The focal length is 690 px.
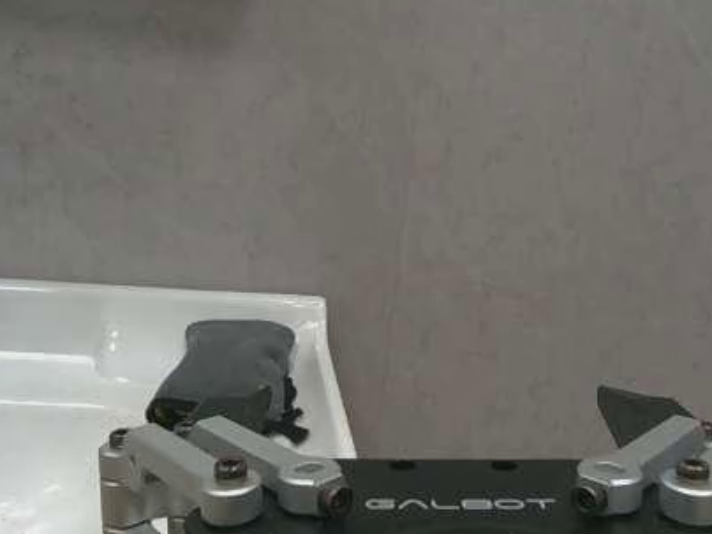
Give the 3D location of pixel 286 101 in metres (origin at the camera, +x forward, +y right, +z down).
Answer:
(0.681, -0.069, -0.165)

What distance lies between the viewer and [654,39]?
0.718 m

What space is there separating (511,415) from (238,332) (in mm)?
358

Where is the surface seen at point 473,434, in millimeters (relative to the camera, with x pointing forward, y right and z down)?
(816, 140, 199)

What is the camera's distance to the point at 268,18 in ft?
2.159

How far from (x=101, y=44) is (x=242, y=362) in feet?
1.059

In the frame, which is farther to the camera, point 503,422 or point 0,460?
point 503,422

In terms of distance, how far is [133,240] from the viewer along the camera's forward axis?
697mm

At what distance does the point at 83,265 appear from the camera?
69.7 cm

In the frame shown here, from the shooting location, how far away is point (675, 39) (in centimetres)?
72.1

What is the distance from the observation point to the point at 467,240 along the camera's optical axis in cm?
74.9

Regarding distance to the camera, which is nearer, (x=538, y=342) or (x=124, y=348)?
(x=124, y=348)

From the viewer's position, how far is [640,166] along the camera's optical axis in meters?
0.754

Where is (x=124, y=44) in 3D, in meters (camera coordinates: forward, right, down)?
(0.646, -0.216, -0.208)

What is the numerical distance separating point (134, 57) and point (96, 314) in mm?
250

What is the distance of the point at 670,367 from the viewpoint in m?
0.832

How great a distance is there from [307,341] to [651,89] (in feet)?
1.522

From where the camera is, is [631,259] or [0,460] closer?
[0,460]

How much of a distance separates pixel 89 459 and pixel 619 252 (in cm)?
58.9

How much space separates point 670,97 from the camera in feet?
2.420

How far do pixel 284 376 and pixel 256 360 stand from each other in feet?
0.093
